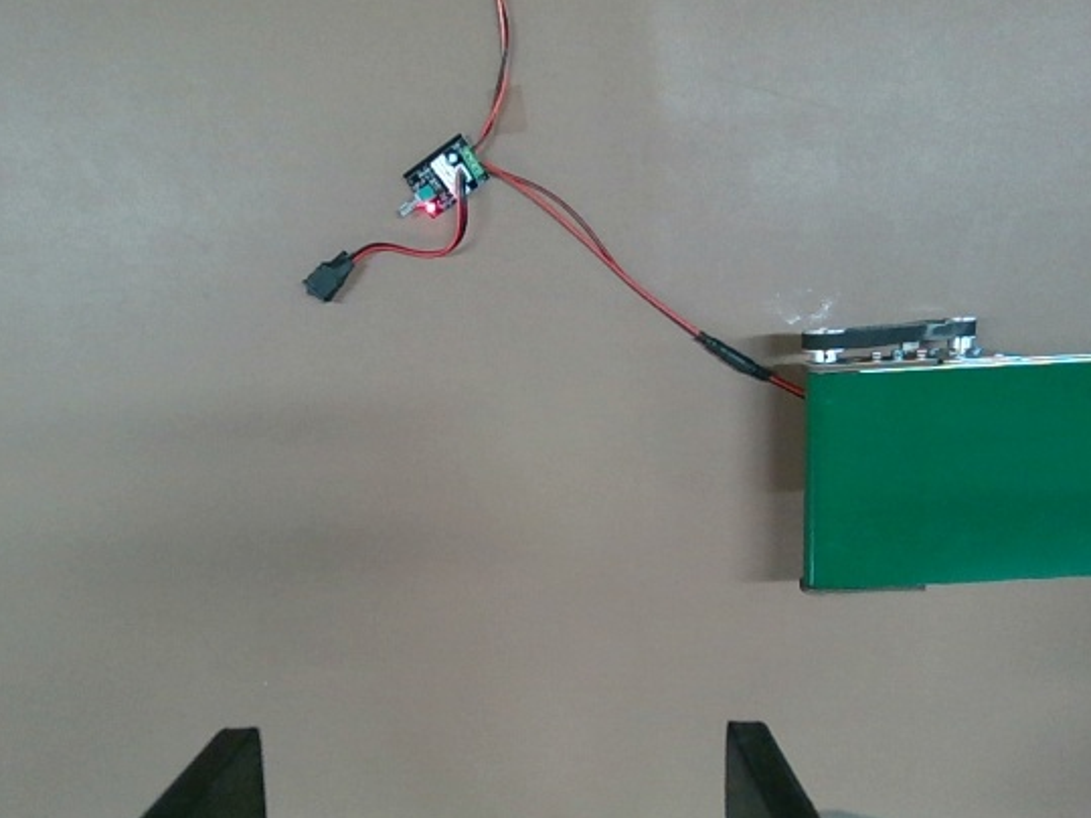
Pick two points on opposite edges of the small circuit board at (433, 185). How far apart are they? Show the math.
True size ~ 6.3 cm
Edges: (399, 210), (474, 157)
Size in the image = sqrt((474 - 399)**2 + (210 - 157)**2) = 92 px
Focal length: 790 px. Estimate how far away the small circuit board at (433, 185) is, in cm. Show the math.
Distance from the camera = focal length * true size / size in the image = 790 * 6.3 / 92 = 54.1 cm
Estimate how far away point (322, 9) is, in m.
0.518
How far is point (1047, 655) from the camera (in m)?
0.616
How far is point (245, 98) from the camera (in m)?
0.532
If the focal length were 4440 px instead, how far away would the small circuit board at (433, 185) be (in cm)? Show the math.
Distance from the camera = focal length * true size / size in the image = 4440 * 6.3 / 92 = 304.0 cm
